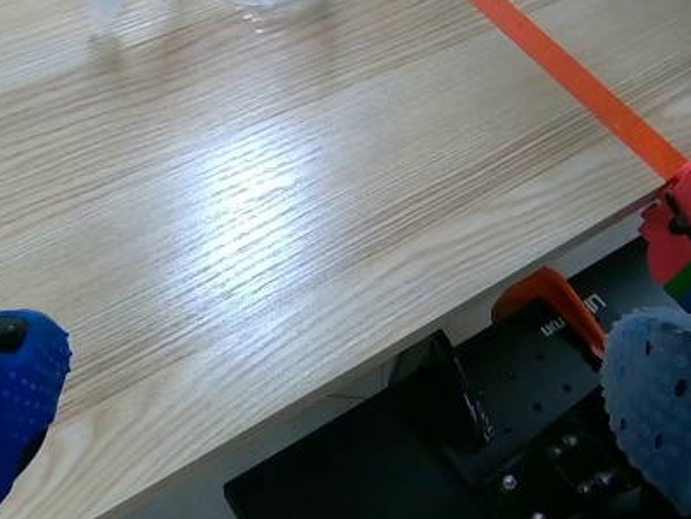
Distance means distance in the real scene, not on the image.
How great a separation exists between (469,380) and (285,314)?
277 millimetres

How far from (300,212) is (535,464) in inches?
10.82

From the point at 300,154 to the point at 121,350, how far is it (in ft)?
0.40

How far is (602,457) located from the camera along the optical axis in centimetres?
44.4

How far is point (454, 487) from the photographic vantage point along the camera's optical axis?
47.0 centimetres

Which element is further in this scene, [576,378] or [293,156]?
[576,378]

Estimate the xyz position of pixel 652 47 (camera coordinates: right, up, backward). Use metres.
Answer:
(0.163, 0.113, -0.387)

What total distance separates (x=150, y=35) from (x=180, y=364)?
0.600 feet

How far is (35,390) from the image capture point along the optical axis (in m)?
0.09

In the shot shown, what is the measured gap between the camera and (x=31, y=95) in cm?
31.4

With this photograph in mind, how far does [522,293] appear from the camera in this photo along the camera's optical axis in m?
0.57

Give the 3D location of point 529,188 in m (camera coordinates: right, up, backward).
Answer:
(0.083, 0.032, -0.322)

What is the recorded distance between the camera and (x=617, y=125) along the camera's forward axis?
0.35 m

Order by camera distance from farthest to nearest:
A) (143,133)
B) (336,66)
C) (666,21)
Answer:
1. (666,21)
2. (336,66)
3. (143,133)

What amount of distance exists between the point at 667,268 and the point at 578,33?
0.14 meters

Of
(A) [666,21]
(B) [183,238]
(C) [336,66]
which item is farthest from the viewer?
(A) [666,21]

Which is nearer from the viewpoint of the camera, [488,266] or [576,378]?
[488,266]

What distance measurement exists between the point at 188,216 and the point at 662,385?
0.728ft

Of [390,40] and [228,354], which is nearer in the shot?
[228,354]

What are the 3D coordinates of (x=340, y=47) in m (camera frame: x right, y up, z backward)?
(-0.004, 0.108, -0.357)

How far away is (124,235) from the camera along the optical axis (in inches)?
11.02

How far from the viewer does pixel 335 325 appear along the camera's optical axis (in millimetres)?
271

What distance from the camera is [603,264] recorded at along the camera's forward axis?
21.90 inches
